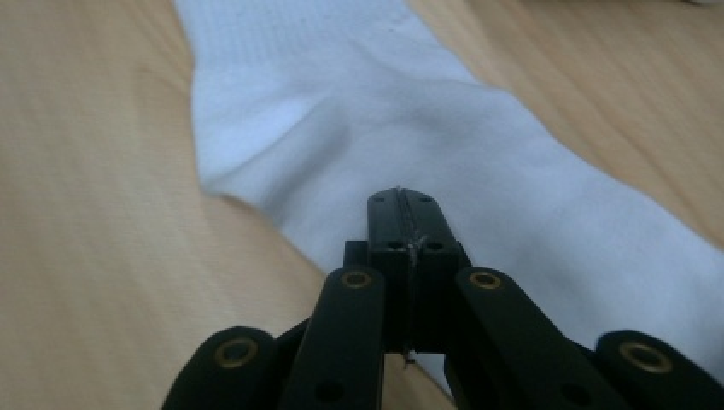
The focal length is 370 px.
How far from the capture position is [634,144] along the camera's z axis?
0.123 m

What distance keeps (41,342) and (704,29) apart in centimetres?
23.5

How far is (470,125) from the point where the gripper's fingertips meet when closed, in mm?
40

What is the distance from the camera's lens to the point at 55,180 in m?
0.110

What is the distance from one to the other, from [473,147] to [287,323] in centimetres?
7.1

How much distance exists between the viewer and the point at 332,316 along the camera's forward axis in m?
0.062

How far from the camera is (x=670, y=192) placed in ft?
0.395

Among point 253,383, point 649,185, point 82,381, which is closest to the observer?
point 253,383

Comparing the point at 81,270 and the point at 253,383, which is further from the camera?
the point at 81,270

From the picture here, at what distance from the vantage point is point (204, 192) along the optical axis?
0.366 ft

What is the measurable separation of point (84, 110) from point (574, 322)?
0.152 m

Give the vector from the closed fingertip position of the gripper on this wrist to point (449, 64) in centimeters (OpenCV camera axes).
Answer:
(2.0, -5.3, 0.9)

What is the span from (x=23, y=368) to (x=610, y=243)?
0.173m

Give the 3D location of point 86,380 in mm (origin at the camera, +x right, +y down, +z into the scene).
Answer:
(-75, 48, 100)

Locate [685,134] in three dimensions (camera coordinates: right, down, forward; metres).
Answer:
(0.110, -0.024, 0.125)

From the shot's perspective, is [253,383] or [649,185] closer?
[253,383]

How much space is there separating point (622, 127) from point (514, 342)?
0.343 feet

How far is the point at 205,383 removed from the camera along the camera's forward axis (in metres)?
0.051

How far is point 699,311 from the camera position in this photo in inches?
4.46

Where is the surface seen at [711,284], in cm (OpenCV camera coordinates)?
(10.9, 2.5, 11.5)

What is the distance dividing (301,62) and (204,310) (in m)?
0.081

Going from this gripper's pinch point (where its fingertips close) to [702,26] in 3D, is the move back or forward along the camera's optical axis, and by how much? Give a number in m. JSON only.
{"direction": "forward", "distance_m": 0.020}

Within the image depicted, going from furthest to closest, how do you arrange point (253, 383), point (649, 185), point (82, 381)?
point (649, 185) → point (82, 381) → point (253, 383)

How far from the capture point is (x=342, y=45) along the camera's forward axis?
0.121 m

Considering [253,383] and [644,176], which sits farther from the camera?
[644,176]

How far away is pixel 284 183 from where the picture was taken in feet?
0.312

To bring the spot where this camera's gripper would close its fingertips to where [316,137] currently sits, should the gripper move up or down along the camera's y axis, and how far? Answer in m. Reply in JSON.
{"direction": "up", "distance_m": 0.024}
